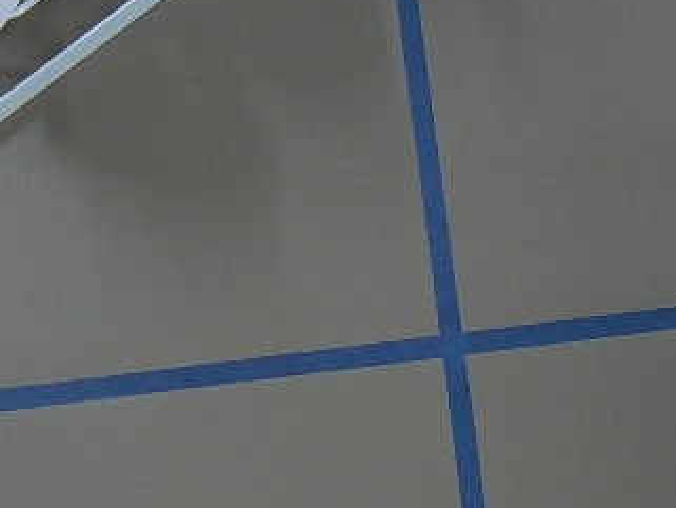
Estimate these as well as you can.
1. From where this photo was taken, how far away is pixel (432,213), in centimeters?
43.9
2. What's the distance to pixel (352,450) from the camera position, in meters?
0.423
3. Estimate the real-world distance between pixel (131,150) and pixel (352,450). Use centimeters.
16.9
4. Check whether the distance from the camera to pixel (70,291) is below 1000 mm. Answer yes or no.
Yes
